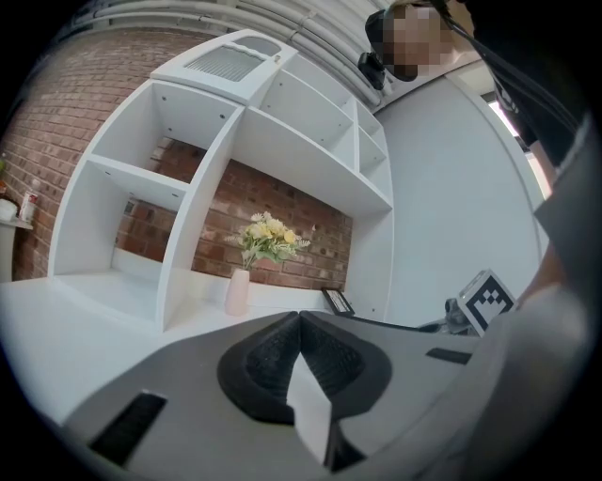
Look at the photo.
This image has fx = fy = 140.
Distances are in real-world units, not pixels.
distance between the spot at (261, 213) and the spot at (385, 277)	59 cm
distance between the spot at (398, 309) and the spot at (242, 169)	114 cm
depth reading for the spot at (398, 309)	72 cm
